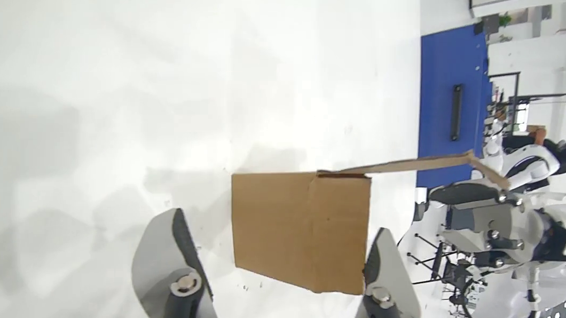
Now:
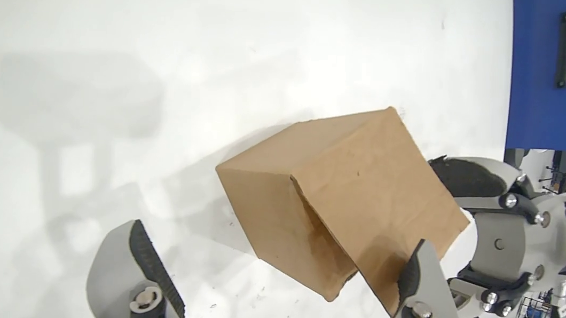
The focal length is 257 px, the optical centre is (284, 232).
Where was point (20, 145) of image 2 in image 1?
[64, 24]
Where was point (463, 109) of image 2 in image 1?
[388, 142]
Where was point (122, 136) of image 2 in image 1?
[152, 54]
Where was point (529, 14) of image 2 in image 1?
[431, 85]
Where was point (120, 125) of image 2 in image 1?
[152, 45]
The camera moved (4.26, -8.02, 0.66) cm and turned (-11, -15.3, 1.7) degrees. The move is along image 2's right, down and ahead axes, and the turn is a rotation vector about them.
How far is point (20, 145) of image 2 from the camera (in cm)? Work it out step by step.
In image 1: (64, 24)
Lens distortion: too large to triangulate
Depth by eye ≈ 10.9 cm
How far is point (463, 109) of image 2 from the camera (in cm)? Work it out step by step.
In image 1: (388, 142)
Lens distortion: too large to triangulate
Depth by eye ≈ 36.9 cm
